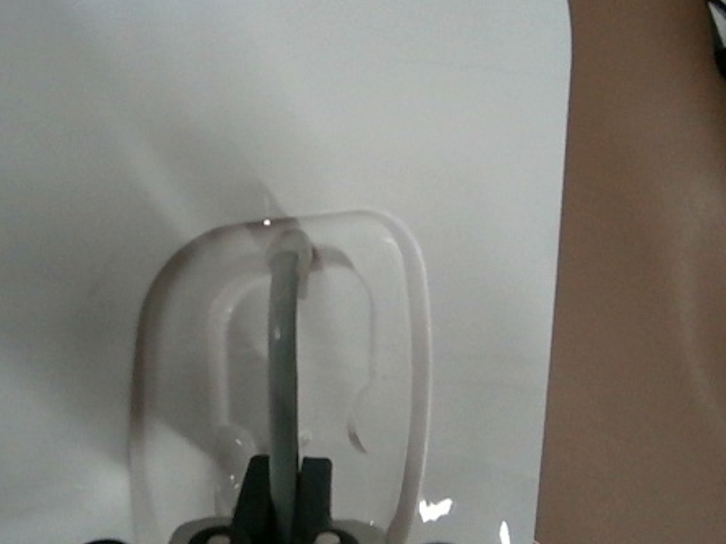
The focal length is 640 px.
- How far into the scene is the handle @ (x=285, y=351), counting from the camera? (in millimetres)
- About 155mm.
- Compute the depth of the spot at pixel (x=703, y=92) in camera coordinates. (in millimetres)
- Around 513mm.
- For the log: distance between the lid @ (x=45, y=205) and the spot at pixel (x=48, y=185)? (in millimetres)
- About 5mm.
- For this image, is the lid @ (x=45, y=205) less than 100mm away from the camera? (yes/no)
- No
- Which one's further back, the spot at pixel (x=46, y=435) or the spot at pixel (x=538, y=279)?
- The spot at pixel (x=538, y=279) lies farther out.
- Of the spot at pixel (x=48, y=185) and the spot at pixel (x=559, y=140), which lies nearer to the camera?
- The spot at pixel (x=48, y=185).
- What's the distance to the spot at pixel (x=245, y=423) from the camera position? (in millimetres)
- Approximately 174mm.
